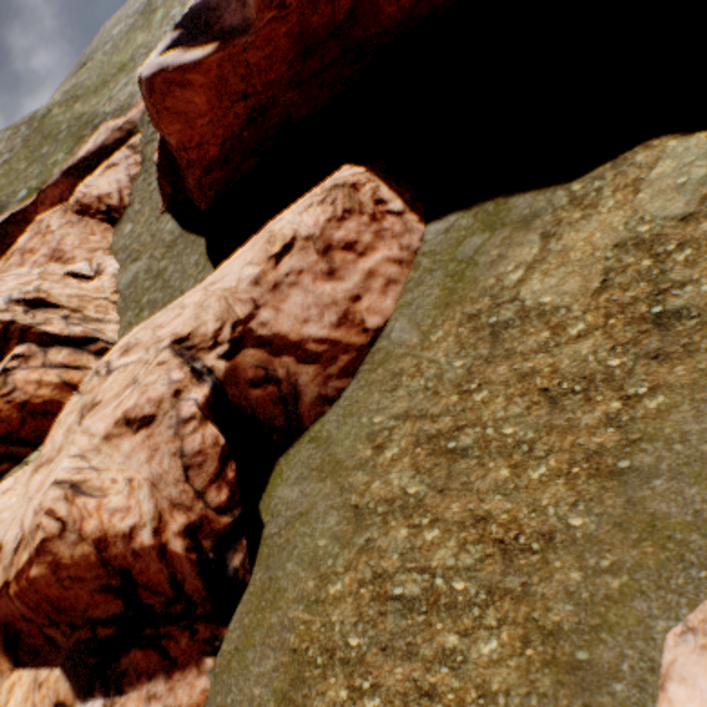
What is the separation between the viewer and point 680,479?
9.05 meters

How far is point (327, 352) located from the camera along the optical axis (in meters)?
14.6

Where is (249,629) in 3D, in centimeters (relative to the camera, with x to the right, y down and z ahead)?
(-214, 562, 1119)

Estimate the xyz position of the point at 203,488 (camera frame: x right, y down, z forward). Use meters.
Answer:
(-3.40, 3.07, 12.56)

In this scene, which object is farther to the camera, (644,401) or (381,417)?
(381,417)

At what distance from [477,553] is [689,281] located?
19.6 ft

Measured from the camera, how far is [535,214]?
1393 cm

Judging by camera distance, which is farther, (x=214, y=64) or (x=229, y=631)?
(x=214, y=64)

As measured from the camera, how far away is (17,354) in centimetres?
2125

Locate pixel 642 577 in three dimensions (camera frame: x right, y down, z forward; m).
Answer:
(4.06, 3.23, 8.53)

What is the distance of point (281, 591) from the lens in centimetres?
1140

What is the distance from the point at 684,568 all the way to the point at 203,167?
72.5 feet

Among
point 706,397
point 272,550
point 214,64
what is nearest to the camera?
point 706,397

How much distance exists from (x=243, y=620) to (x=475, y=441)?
5.93 m

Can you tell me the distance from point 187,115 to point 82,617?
1800 centimetres

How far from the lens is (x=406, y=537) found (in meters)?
10.8

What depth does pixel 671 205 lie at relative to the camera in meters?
12.0

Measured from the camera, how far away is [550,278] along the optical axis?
12658 mm

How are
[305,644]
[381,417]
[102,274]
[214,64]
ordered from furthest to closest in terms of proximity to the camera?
[102,274] > [214,64] > [381,417] > [305,644]

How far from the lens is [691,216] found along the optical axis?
1160cm

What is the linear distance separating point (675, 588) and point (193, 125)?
21407mm

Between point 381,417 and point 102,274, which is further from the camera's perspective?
point 102,274

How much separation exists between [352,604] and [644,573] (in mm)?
4830
